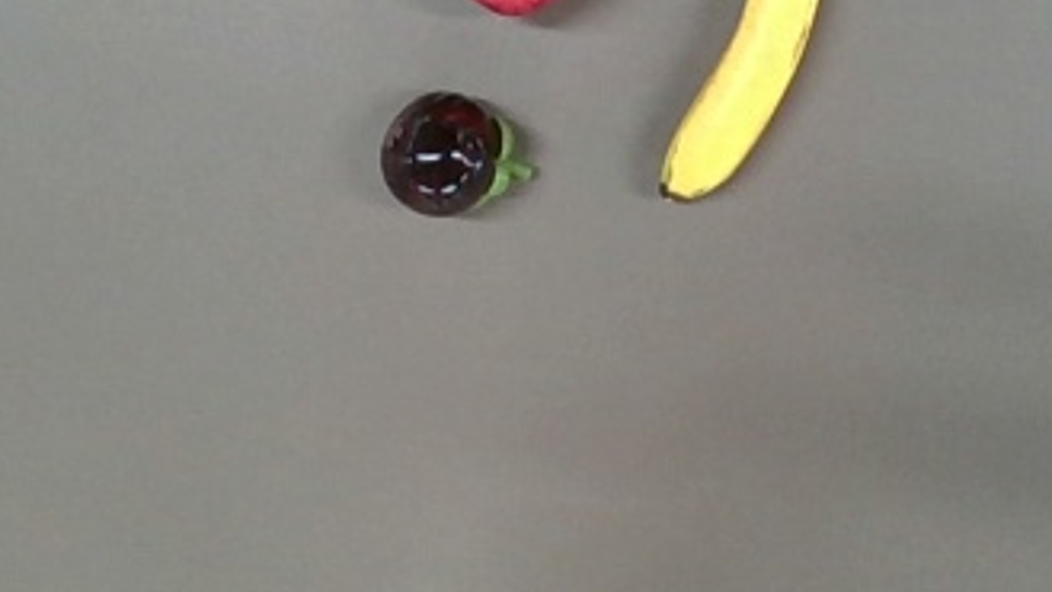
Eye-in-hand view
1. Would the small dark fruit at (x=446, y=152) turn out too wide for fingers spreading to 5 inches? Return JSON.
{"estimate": false}
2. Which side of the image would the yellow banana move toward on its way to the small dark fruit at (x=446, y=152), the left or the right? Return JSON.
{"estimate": "left"}
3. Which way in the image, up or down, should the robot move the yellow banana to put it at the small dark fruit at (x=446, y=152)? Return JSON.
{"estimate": "down"}
